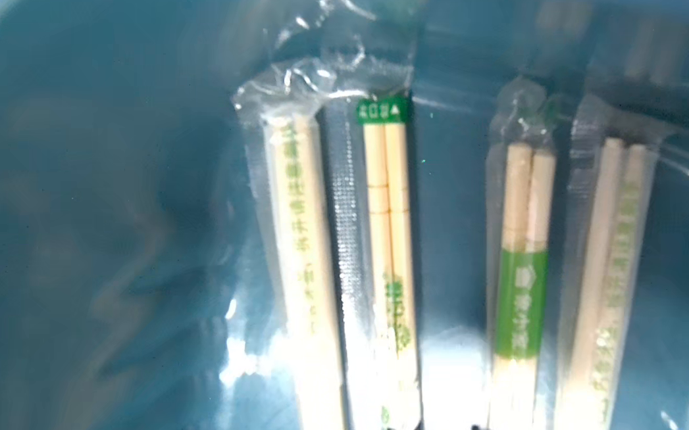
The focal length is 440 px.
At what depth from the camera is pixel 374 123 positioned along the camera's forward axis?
11.1 centimetres

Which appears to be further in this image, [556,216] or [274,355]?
[274,355]

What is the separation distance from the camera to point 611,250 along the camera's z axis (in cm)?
10.7

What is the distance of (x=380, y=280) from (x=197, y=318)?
0.051 m

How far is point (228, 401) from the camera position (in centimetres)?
13.8

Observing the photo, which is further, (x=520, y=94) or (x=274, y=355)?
(x=274, y=355)

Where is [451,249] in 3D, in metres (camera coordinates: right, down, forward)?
(0.030, 0.009, 0.117)

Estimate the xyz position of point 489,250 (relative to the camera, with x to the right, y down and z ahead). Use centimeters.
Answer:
(4.0, 0.9, 11.5)

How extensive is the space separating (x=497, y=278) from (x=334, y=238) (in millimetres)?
45

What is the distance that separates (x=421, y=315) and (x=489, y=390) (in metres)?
0.028

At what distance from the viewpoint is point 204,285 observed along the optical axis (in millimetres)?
128

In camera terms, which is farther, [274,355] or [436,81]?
[274,355]

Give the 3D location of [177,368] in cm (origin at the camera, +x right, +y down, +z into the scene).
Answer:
(-4.3, 3.8, 12.8)

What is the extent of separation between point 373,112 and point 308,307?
5.2 cm

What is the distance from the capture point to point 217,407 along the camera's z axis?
138 millimetres

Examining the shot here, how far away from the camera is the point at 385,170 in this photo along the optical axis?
11.3 cm

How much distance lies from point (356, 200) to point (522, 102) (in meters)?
0.049

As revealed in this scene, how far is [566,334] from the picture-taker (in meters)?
0.114

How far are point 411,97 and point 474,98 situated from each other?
1.6cm

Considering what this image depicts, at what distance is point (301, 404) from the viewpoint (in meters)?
0.132

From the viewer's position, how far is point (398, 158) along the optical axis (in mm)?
112
